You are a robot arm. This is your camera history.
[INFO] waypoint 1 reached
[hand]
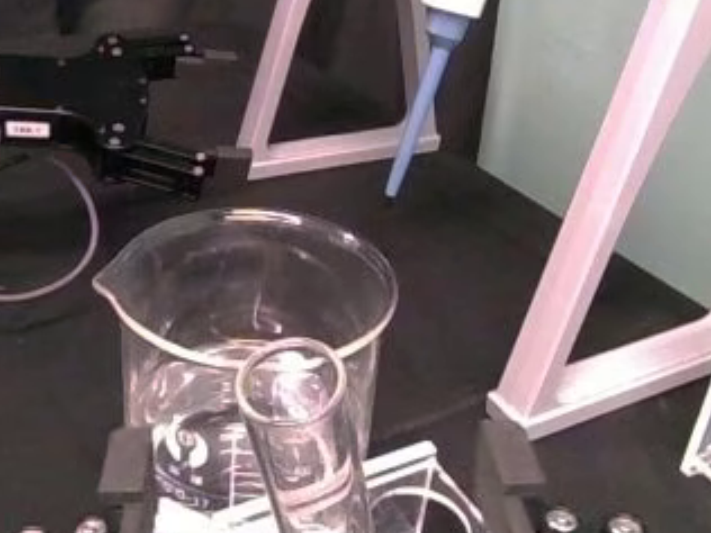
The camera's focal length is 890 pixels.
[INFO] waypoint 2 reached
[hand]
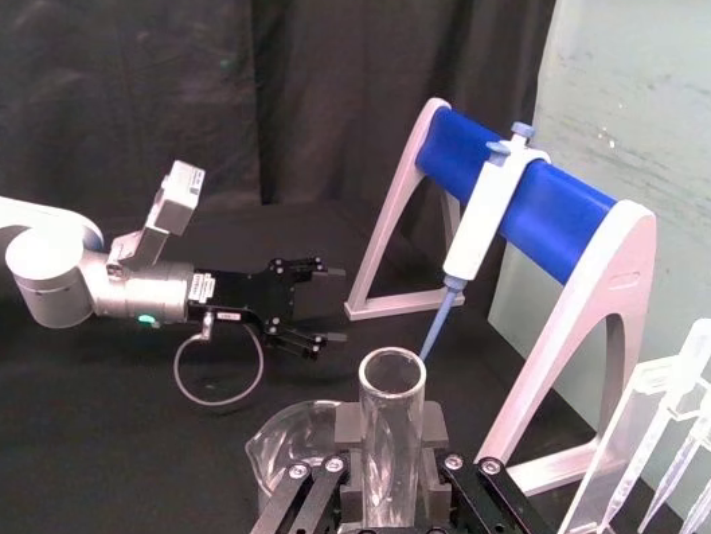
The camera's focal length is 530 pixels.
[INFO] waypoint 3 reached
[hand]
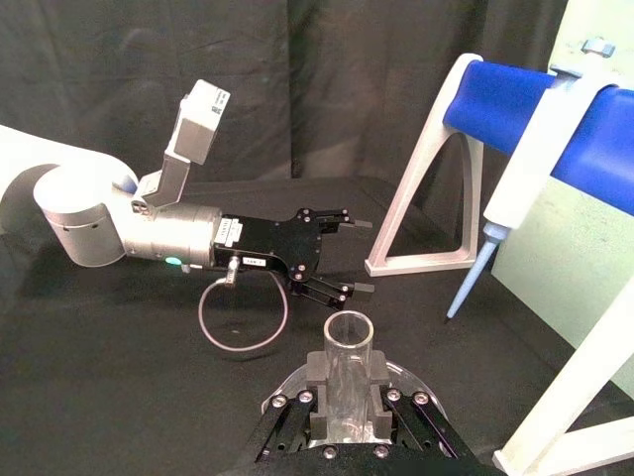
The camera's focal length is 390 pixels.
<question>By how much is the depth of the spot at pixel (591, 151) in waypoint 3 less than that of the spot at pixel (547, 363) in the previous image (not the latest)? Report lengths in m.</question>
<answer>0.116</answer>
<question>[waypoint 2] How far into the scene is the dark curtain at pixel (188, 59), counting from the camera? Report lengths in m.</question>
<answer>0.757</answer>
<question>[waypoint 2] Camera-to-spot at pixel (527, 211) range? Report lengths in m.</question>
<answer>0.426</answer>
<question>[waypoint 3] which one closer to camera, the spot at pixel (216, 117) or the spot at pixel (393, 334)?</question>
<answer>spot at pixel (216, 117)</answer>
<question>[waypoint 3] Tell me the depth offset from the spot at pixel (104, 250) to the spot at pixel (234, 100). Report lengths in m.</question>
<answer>0.338</answer>
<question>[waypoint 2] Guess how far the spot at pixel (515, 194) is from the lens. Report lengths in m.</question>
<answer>0.438</answer>
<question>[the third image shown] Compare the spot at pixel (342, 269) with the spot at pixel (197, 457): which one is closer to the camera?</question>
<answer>spot at pixel (197, 457)</answer>
